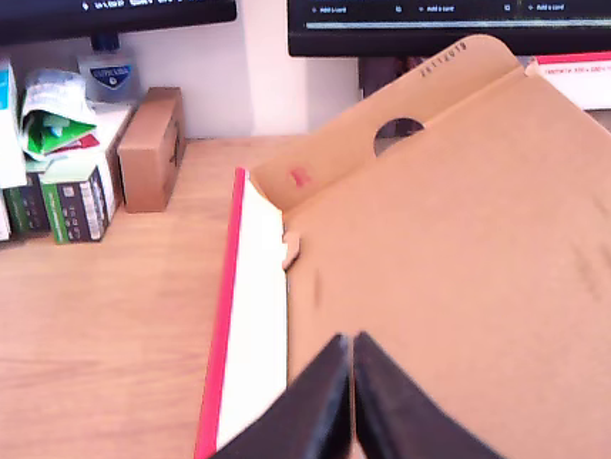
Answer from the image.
* **real distance pixel x=400, y=217 to pixel x=164, y=297 (cm):** 16.0
* **pixel x=181, y=153 camera range (cm):** 61.8
* **pixel x=400, y=217 vs pixel x=419, y=371 farther:** pixel x=400, y=217
* **distance camera to pixel x=462, y=280 (cm):** 30.1
